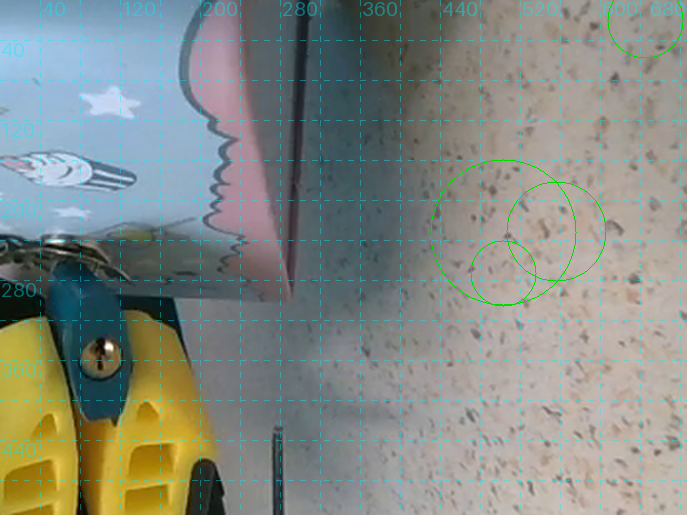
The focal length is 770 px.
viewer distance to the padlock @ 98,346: 13.6 centimeters
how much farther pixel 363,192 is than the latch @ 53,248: 11.6 centimeters
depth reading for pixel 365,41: 23.9 centimeters
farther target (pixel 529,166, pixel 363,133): pixel 363,133
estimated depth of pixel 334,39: 26.1 centimeters
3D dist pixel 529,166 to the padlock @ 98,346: 10.0 centimeters
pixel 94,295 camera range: 13.5 centimeters
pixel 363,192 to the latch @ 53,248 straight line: 13.3 centimeters
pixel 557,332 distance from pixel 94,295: 10.1 centimeters
